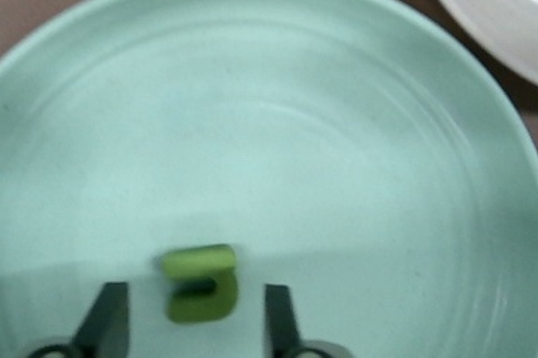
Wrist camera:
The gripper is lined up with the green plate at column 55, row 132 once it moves 4.3 centimetres left and 5.9 centimetres up.
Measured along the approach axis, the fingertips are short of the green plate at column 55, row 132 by 1.0 centimetres.
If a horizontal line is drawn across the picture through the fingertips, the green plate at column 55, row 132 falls above it.
